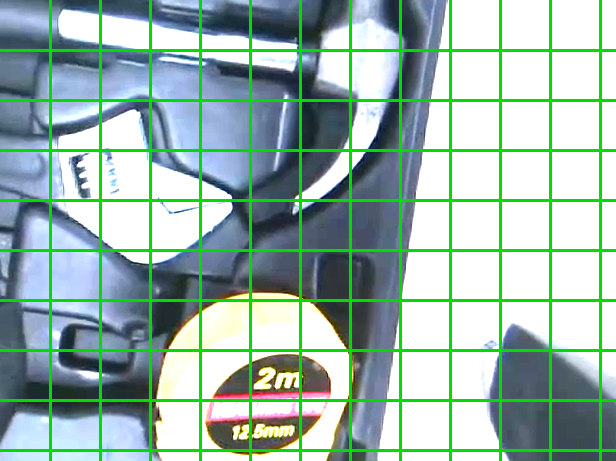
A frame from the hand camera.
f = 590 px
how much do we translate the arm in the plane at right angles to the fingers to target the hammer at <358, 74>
Right by 36 mm, up by 46 mm.

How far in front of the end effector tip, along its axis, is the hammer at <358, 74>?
96 mm.

